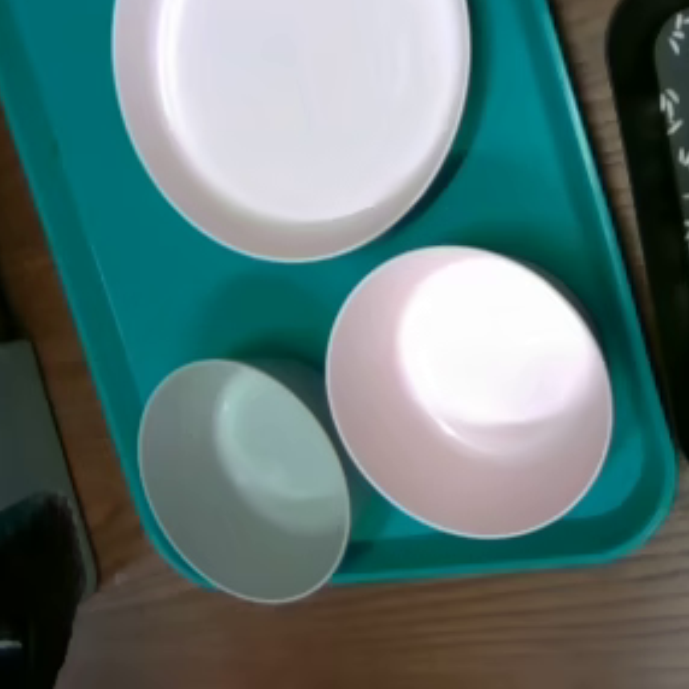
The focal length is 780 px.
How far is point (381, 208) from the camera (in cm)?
35.0
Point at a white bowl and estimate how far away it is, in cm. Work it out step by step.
Location: (466, 374)
Edges: (468, 249), (468, 536)
Size in the image = 536 - 249 = 287 px
Actual size ~ 12.5 cm
Distance = focal length * actual size / size in the image = 780 * 12.5 / 287 = 34.0 cm
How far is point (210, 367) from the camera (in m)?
0.40
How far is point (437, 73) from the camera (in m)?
0.33
